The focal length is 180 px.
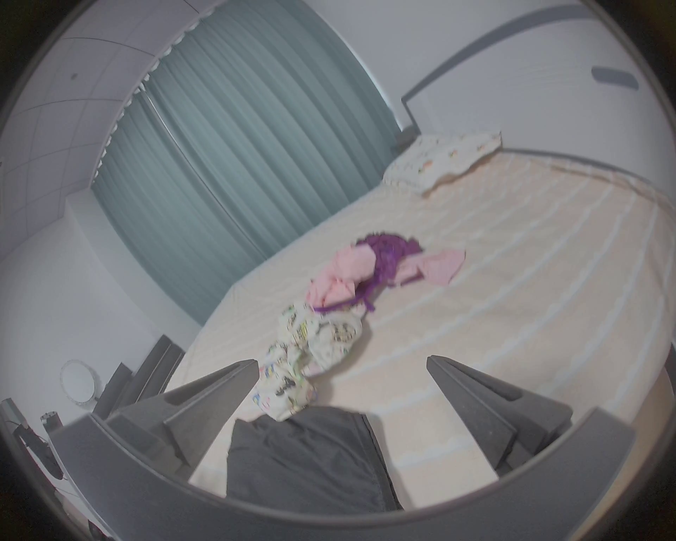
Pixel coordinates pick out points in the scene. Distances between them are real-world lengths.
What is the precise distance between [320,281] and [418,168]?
64.9 cm

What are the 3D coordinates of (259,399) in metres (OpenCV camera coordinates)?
(-0.135, 0.221, 0.261)

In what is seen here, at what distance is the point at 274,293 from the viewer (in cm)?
76.2

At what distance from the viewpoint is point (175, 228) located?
60.61 inches

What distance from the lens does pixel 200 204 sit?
1.452 m

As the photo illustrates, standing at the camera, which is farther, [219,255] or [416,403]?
[219,255]

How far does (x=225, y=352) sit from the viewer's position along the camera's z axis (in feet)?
1.994

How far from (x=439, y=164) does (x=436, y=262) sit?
19.77 inches

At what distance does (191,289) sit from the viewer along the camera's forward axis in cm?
194.0

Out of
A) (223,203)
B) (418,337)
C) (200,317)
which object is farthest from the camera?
(200,317)

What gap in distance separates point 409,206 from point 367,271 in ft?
1.344

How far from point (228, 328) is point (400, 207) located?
0.935 meters

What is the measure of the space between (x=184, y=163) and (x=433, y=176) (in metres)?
2.014

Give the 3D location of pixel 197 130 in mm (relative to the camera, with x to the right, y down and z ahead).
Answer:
(-1235, -1238, 1102)

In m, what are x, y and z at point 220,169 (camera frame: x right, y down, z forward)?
(-1.032, -0.901, 1.315)

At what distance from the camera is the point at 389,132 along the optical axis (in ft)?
4.235

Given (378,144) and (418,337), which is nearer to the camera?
(418,337)

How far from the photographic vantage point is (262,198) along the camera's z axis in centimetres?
148.5

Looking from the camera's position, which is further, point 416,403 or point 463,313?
point 463,313

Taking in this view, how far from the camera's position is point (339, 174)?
143.1 cm

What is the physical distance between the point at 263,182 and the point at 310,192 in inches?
16.44

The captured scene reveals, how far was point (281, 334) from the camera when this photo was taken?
42.1cm

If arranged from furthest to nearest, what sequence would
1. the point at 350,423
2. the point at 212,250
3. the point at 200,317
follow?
1. the point at 200,317
2. the point at 212,250
3. the point at 350,423
